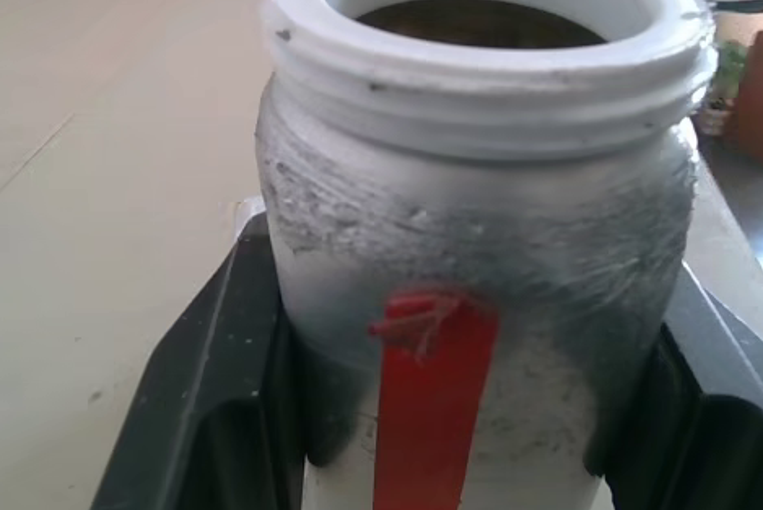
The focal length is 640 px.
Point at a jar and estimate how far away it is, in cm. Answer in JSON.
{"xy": [480, 204], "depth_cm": 5.3}
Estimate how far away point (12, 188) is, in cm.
35.0
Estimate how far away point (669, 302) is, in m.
0.069
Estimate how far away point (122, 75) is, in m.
0.461
